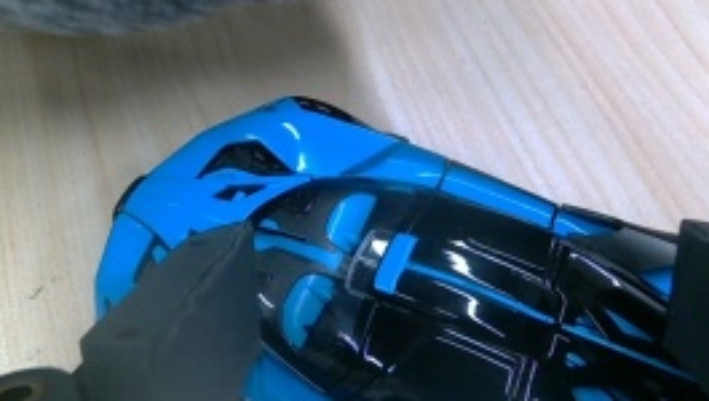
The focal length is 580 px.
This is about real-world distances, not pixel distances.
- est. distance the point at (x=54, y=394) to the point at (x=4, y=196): 111 mm
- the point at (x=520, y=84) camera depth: 164 mm
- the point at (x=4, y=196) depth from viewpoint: 151 mm
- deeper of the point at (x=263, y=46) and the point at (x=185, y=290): The point at (x=263, y=46)
